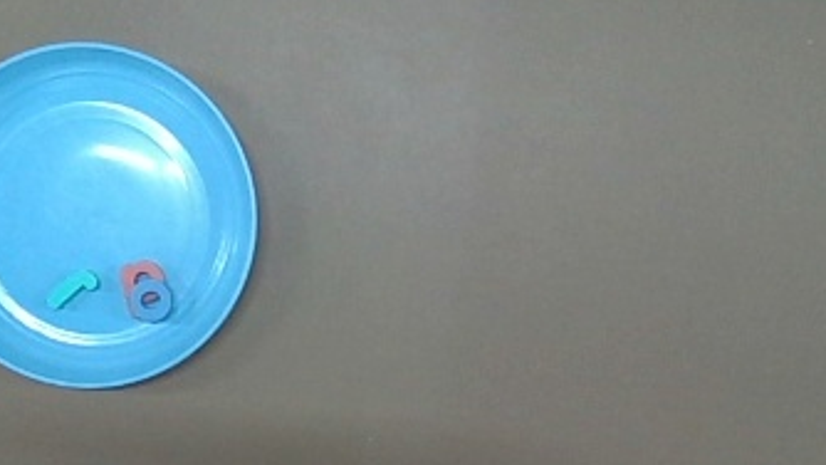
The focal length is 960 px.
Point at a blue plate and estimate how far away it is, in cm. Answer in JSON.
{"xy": [80, 166], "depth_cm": 57.3}
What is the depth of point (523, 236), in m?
0.58
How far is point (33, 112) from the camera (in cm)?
56.8
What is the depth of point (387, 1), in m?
0.57
